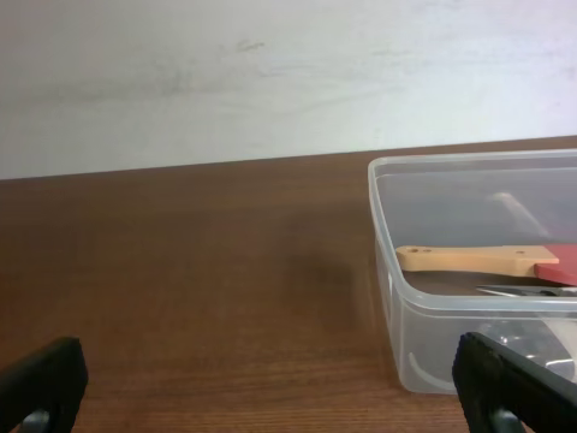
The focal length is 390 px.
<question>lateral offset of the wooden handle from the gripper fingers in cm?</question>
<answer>right by 20.0 cm</answer>
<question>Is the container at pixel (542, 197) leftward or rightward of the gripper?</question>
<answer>right</answer>
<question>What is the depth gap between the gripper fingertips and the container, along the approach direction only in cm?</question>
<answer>26.3 cm</answer>
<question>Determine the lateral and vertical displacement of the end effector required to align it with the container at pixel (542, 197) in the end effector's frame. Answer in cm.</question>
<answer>right by 25.2 cm, down by 7.0 cm</answer>
